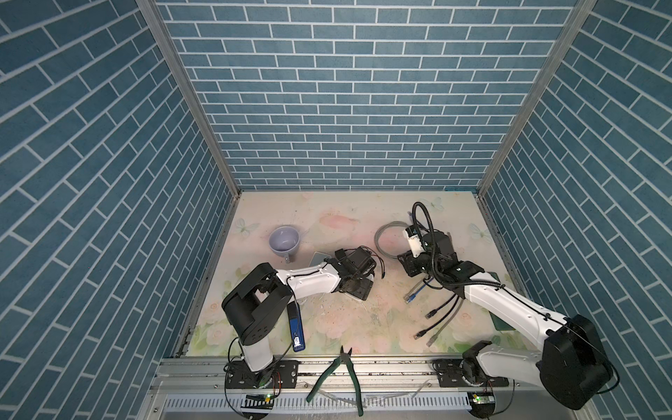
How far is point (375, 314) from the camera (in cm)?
87.2
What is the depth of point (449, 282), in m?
0.61
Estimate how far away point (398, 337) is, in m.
0.82
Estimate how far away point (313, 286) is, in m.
0.57
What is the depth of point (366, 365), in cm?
78.3
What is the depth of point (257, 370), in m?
0.62
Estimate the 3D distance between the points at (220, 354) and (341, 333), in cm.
37.7
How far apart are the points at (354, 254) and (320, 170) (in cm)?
57.7
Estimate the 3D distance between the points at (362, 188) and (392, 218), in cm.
23.6
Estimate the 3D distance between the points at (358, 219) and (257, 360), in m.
0.67
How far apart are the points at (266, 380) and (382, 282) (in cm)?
47.0
